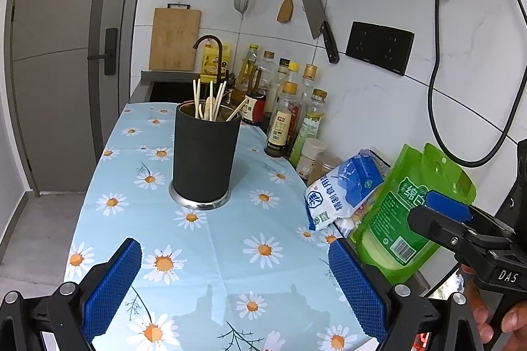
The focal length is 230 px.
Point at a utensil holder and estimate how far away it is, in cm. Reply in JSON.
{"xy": [205, 145], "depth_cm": 34.8}
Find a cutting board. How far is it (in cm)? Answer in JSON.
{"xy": [175, 26], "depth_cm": 104.7}
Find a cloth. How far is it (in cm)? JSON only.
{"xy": [234, 301], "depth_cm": 27.4}
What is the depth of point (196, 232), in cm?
36.4
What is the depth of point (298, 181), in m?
0.535
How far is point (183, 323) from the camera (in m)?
0.234
